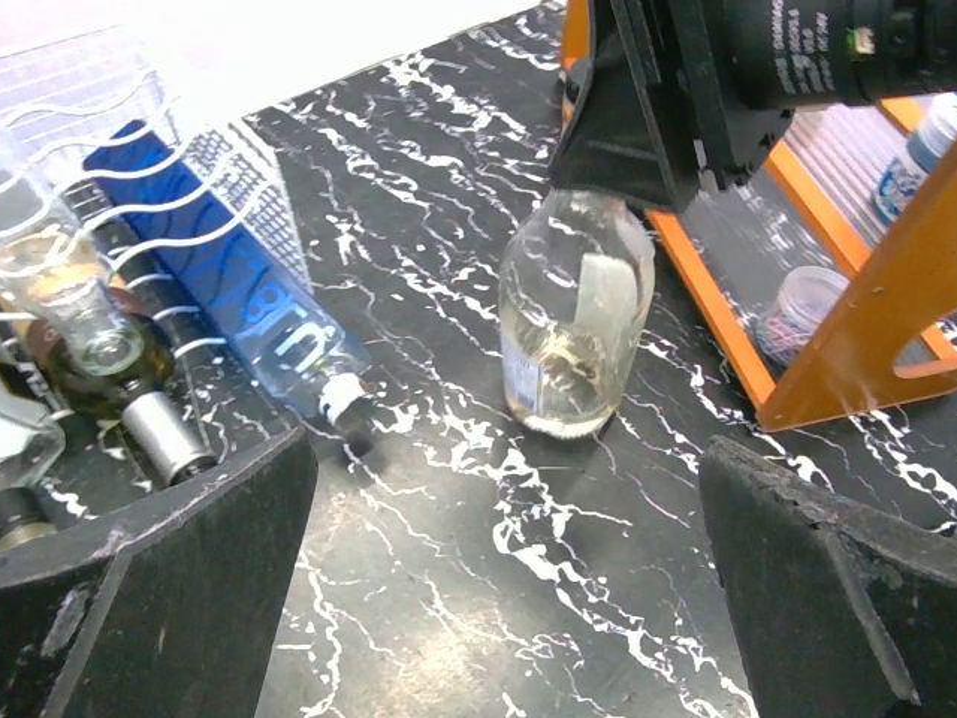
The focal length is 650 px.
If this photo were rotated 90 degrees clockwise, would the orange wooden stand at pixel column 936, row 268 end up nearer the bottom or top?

bottom

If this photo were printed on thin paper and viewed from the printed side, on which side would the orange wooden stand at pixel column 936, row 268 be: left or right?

right

